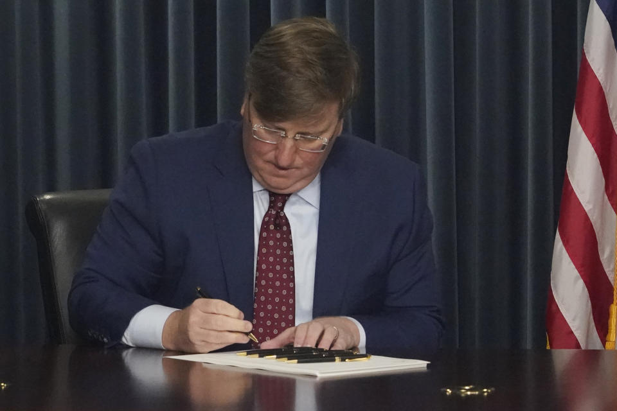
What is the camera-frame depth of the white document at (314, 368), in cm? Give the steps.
Edges: (167, 357), (428, 363)
Physical size across the view ≈ 35.6 cm
Apparent size = sqrt((428 - 167)^2 + (363 - 357)^2) = 261 px
Focal length ≈ 2170 px
Distance = focal length * physical size / apparent size = 2170 * 35.6 / 261 = 296.0 cm
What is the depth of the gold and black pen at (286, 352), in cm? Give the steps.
Edges: (236, 354), (323, 349)
Physical size across the view ≈ 12.3 cm
Apparent size = sqrt((323 - 236)^2 + (354 - 349)^2) = 87 px
Distance = focal length * physical size / apparent size = 2170 * 12.3 / 87 = 306.8 cm
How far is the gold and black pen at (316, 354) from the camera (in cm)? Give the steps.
Edges: (275, 356), (353, 351)
Physical size across the view ≈ 10.8 cm
Apparent size = sqrt((353 - 275)^2 + (356 - 351)^2) = 78 px
Distance = focal length * physical size / apparent size = 2170 * 10.8 / 78 = 300.5 cm
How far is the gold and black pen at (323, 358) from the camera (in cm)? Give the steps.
Edges: (285, 362), (370, 356)
Physical size across the view ≈ 11.8 cm
Apparent size = sqrt((370 - 285)^2 + (362 - 356)^2) = 85 px
Distance = focal length * physical size / apparent size = 2170 * 11.8 / 85 = 301.2 cm
